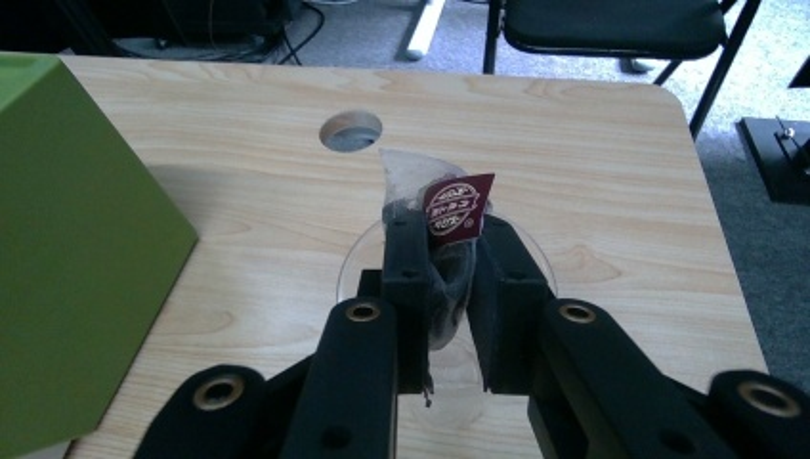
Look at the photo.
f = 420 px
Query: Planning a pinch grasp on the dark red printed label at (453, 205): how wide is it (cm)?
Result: 1.4 centimeters.
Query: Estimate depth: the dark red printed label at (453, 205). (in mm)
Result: 96 millimeters.
